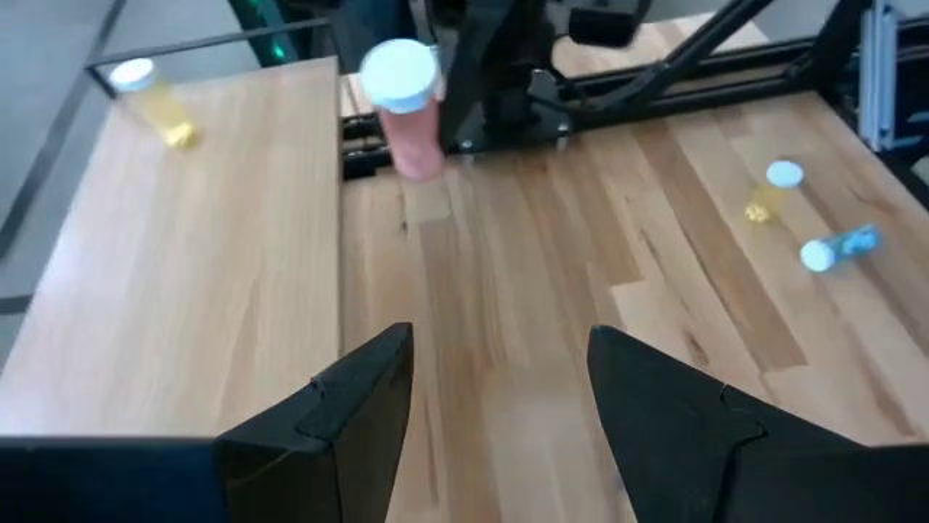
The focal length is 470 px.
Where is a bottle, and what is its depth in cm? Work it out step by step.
Pixel: (137, 82)
Edge pixels: (141, 116), (170, 92)
Size in pixels = √((170 - 141)² + (116 - 92)²) = 38 px
Actual size ≈ 2.7 cm
Distance = focal length × actual size / size in pixels = 470 × 2.7 / 38 = 33.4 cm
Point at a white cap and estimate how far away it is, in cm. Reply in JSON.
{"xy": [786, 173], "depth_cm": 40.4}
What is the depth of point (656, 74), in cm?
49.0
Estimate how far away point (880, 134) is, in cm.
48.7
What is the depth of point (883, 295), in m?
0.40
